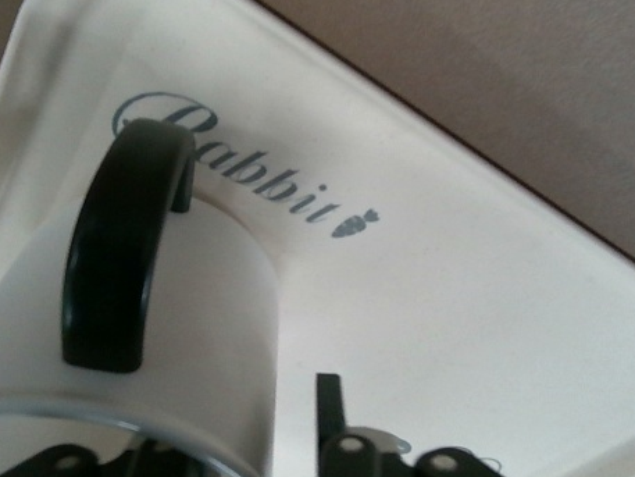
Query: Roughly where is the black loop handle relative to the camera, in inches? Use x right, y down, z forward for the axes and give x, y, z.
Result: (-1.2, -0.3, 4.0)
